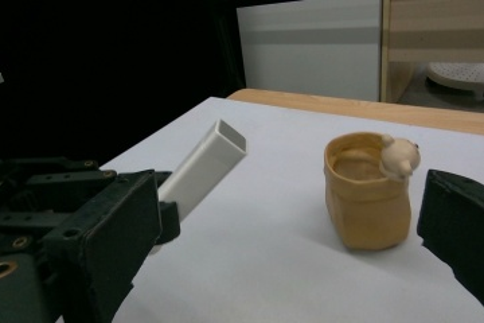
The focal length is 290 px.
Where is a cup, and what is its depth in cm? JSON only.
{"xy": [367, 202], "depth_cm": 22.8}
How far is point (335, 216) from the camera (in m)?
0.261
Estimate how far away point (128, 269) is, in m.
0.071
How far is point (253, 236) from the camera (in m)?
0.302
